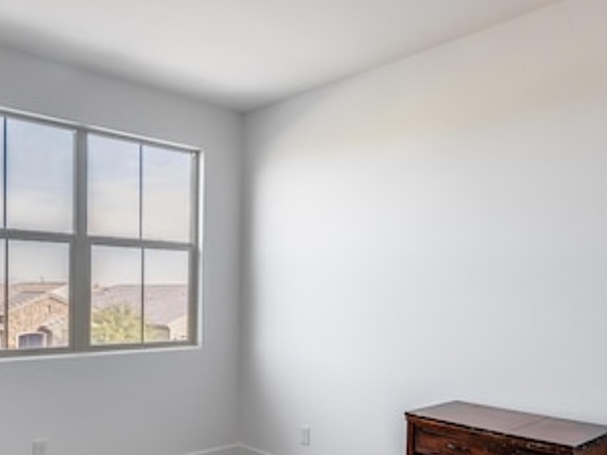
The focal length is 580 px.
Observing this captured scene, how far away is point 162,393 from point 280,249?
1.31m

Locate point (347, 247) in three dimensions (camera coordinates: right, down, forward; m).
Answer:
(0.27, 0.15, 3.72)

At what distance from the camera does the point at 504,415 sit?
266cm

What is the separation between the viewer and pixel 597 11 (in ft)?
9.03

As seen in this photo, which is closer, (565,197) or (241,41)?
(565,197)

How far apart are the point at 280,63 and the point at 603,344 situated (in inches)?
92.8

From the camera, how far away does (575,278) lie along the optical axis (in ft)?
8.80

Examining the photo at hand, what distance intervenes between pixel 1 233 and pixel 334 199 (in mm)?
2029

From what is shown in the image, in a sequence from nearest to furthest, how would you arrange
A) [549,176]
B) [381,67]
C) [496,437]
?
[496,437]
[549,176]
[381,67]

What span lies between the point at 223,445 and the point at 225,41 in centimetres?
282

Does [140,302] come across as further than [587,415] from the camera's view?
Yes

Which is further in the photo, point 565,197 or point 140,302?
point 140,302

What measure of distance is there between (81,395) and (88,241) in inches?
38.7

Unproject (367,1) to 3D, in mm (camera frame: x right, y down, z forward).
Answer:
(295, -1036, 2880)

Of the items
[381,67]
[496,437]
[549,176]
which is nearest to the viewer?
[496,437]

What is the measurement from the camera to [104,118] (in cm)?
382

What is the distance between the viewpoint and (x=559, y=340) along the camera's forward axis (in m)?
2.70

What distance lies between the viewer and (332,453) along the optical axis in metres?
3.64

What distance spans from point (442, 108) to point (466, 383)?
4.91 ft

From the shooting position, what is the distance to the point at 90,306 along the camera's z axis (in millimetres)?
3719

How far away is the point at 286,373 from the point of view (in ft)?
13.2

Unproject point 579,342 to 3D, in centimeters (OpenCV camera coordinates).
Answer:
(126, 54, 263)

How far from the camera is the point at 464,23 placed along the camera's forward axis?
3.10 m
